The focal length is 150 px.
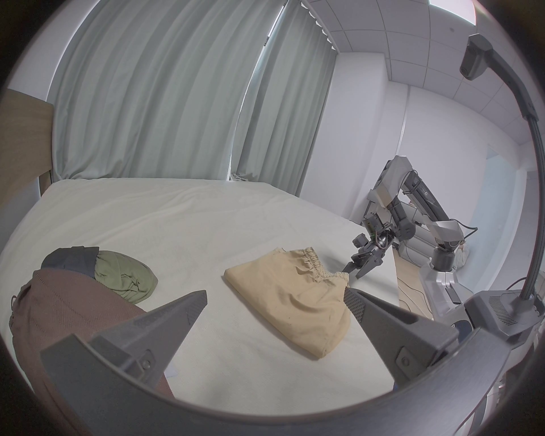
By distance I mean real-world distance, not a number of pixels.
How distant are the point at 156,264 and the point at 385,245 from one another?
0.594 meters

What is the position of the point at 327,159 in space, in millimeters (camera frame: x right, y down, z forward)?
(832, -881, 2056)

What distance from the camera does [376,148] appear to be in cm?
208.1

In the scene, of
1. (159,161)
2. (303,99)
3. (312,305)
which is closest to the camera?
(312,305)

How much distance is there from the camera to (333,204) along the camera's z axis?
2137 millimetres

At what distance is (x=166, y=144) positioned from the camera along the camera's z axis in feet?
2.826

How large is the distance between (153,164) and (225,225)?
0.877m

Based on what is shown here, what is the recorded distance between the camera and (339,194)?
206.8 centimetres

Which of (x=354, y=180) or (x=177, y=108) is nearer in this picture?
(x=177, y=108)

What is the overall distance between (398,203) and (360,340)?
0.373m

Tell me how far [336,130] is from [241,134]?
1484 mm

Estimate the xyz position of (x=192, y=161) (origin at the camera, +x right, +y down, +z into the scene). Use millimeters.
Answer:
(-658, -465, 1078)

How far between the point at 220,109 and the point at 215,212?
97.4 centimetres

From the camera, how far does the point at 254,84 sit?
107.0 cm

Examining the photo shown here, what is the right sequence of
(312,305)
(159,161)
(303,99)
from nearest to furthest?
(312,305) < (159,161) < (303,99)

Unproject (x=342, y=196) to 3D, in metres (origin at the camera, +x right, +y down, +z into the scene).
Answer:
(1.039, -0.315, 2.053)

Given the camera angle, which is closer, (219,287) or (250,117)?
(219,287)

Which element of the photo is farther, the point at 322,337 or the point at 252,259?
the point at 252,259

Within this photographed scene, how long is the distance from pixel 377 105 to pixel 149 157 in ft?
9.246

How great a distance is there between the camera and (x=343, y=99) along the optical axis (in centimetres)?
172.3

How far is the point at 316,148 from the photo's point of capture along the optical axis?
2.107 meters

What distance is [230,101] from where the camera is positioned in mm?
1027

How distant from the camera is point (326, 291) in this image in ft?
0.979
